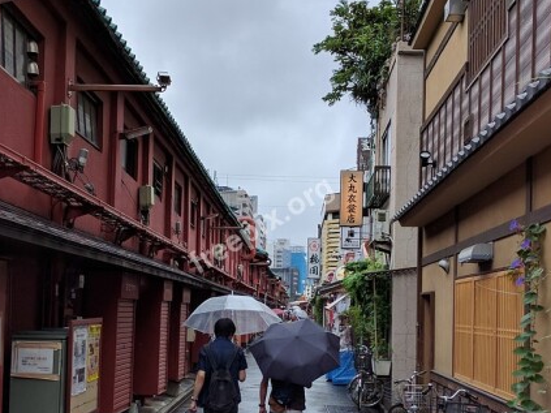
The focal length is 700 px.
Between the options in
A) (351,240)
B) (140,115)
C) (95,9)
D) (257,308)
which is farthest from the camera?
(351,240)

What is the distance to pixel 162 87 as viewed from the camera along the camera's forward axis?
1083 centimetres

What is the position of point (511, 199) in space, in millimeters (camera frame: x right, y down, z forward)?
(2853, -72, 8464)

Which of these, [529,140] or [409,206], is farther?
[409,206]

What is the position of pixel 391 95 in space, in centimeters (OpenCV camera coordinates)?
(288, -271, 1763)

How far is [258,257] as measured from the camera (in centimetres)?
4455

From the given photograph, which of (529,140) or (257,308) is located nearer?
(529,140)

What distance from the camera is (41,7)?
9.56 metres

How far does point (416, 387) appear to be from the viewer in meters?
11.2

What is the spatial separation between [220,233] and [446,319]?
62.9 ft

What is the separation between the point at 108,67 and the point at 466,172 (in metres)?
6.68

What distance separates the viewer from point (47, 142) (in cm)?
953

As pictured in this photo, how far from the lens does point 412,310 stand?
1581 cm

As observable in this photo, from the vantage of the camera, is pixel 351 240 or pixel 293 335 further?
pixel 351 240

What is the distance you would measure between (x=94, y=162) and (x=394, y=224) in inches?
312

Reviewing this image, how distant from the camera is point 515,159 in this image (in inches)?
311

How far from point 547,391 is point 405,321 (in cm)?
903

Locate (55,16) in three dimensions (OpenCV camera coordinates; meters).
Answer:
(-3.03, -2.60, 10.04)

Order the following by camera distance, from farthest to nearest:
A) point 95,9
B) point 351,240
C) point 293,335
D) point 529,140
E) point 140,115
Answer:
point 351,240 > point 140,115 > point 95,9 > point 293,335 > point 529,140

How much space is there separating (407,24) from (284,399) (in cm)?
1536

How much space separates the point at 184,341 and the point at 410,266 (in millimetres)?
7202

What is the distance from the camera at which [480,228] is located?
992 centimetres

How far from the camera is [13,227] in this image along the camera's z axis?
5898 mm
